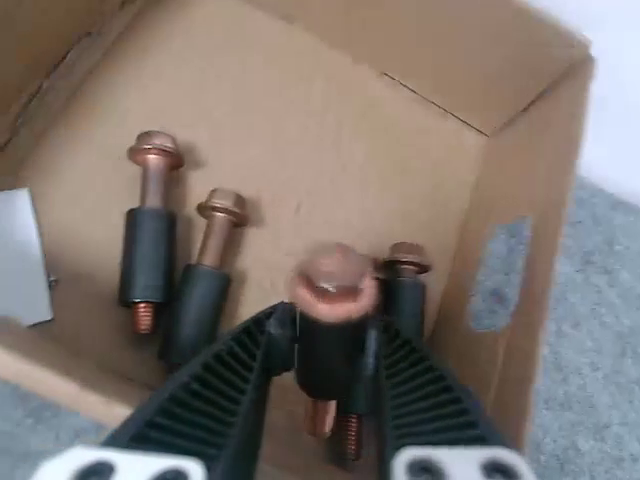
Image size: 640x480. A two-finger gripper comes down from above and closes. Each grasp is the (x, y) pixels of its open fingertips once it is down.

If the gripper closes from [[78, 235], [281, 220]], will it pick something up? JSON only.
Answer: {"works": true}

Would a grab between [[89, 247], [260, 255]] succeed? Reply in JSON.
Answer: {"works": true}

